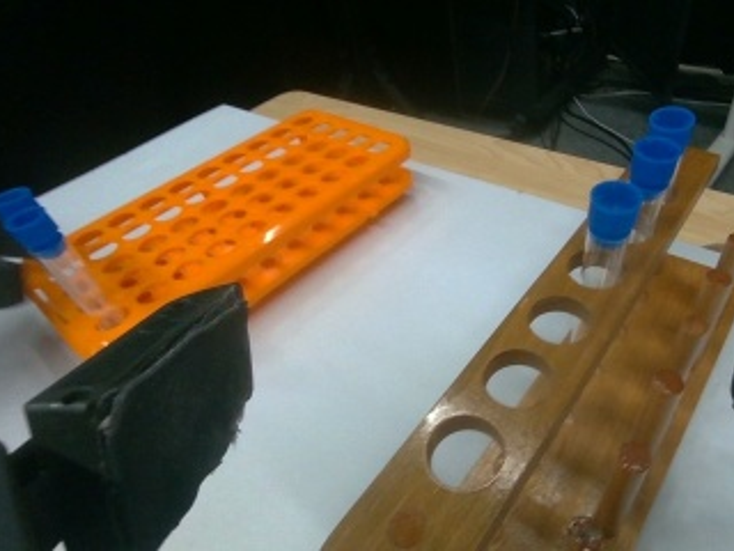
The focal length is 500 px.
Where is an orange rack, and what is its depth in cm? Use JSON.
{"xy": [239, 223], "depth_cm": 31.3}
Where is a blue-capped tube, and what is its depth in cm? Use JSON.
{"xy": [613, 198], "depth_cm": 16.5}
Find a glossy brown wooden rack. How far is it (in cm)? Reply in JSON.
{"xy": [556, 487], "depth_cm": 20.3}
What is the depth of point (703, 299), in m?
0.21
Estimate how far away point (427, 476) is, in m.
0.14
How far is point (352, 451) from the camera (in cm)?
24.2
